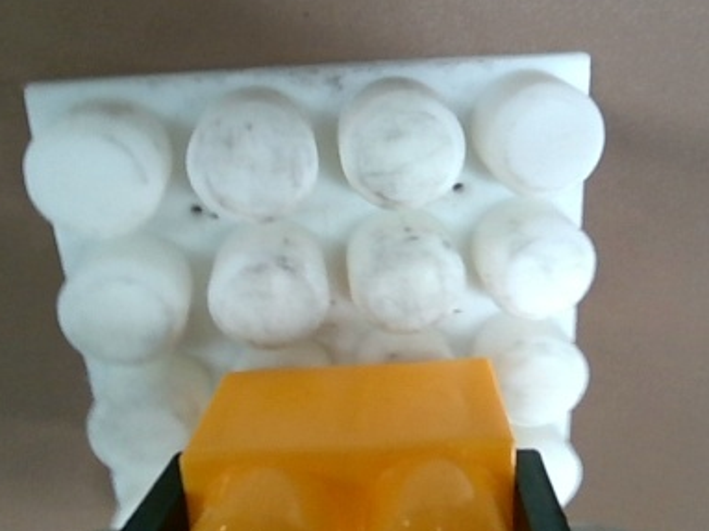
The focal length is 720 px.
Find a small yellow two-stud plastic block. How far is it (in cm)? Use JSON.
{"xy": [354, 478], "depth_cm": 12.9}
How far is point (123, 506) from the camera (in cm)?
18.1
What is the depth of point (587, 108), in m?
0.163
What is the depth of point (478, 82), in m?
0.170
